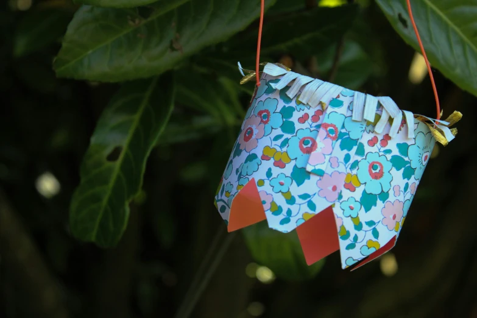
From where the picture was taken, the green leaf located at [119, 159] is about 46.6 cm away.
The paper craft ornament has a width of 9.4 cm.
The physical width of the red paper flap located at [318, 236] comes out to 2.4 cm.
